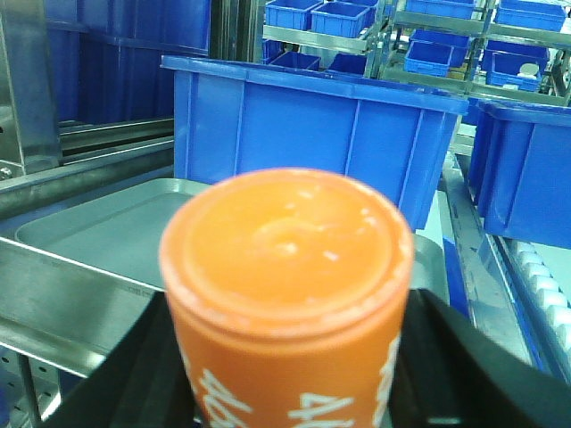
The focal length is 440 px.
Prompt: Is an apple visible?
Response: no

Prompt: Find the depth of the shallow silver tray at pixel (99, 224).
Response: roughly 0.438 m

